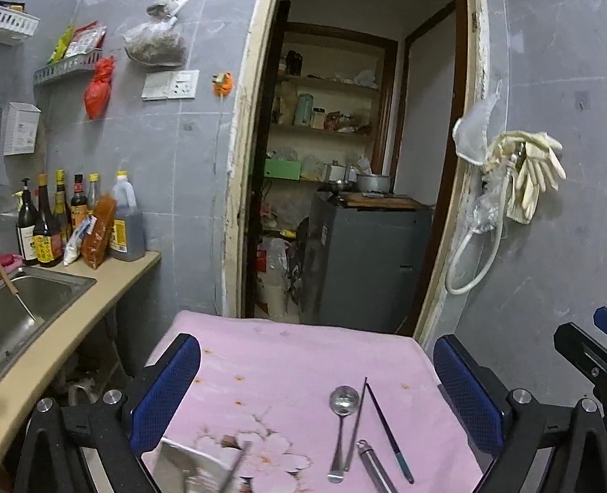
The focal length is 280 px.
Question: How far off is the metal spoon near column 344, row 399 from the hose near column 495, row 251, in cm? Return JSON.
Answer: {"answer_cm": 67.5}

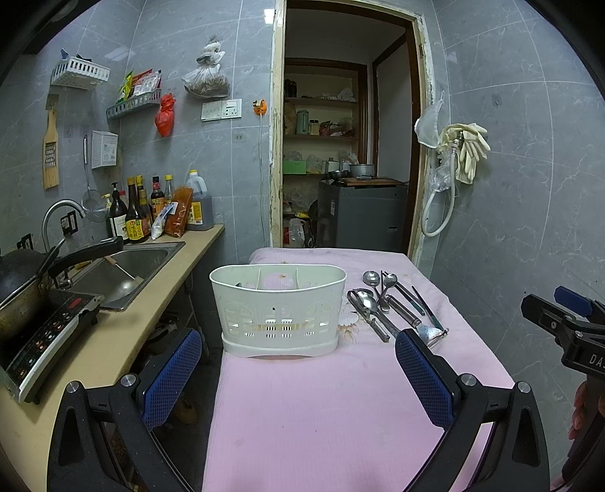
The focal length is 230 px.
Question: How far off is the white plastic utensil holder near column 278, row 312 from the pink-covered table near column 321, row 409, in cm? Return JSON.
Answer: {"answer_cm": 14.0}

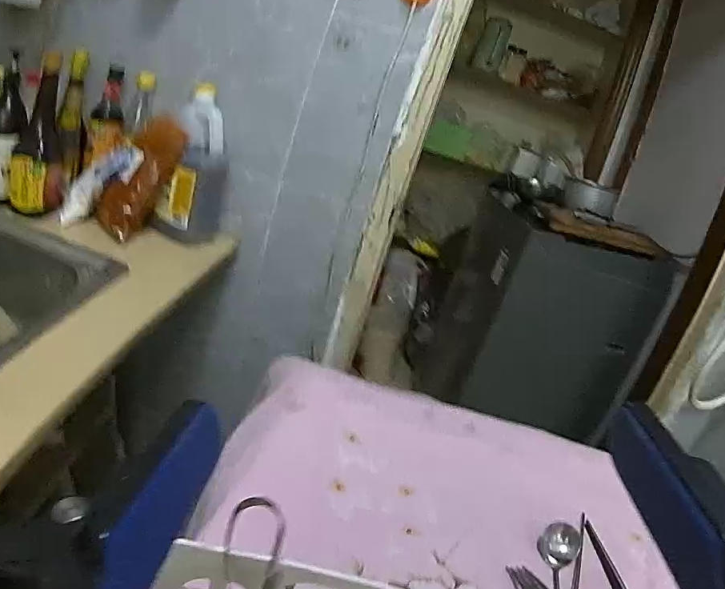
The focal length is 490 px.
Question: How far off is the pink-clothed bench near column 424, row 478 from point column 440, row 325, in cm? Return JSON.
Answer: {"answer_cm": 131.2}

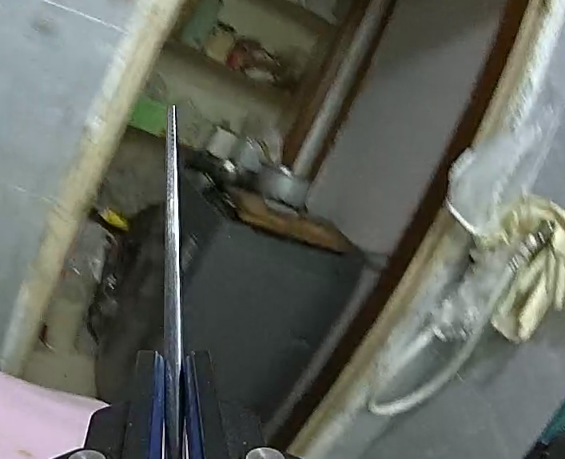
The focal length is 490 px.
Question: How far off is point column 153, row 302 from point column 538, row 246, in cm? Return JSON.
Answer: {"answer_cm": 105.2}

